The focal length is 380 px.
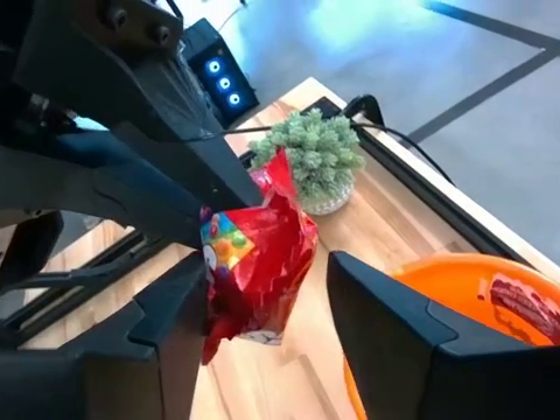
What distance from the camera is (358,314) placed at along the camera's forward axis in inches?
3.41

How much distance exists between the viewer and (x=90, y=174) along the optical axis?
10.1 centimetres

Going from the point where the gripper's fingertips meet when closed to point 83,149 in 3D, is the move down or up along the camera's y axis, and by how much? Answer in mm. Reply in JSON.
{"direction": "up", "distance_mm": 35}

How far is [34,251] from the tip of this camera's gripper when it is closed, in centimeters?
11.6

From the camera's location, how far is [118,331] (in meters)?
0.061

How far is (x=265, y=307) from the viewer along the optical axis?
89 millimetres

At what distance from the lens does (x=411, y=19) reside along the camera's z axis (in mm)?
2266

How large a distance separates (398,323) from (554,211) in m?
1.478

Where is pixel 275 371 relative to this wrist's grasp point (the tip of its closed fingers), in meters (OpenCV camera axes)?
(-0.005, 0.177, 0.349)

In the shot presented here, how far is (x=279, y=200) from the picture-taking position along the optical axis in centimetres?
9.7

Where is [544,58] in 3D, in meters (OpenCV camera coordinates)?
(1.091, -0.628, 1.676)

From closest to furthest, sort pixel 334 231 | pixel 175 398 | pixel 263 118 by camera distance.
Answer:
pixel 175 398 → pixel 334 231 → pixel 263 118

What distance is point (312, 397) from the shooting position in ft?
1.399

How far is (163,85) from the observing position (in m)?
0.105

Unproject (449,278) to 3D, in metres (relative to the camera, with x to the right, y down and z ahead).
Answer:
(0.141, 0.057, 0.332)

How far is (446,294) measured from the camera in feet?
1.139

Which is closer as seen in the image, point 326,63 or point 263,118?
point 263,118

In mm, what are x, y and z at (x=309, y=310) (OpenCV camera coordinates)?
(36, 128, 490)

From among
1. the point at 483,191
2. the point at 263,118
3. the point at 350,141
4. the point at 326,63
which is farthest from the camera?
the point at 326,63

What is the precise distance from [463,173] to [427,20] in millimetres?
1161

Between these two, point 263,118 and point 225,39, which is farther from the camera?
point 225,39

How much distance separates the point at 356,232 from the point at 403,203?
73 millimetres

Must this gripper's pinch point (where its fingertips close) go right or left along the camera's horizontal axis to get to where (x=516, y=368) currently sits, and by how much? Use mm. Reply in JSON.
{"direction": "right", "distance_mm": 28}

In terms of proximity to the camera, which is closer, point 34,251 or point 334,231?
point 34,251

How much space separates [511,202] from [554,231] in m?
0.156

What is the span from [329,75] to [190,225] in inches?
91.07

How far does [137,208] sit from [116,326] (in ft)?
0.156
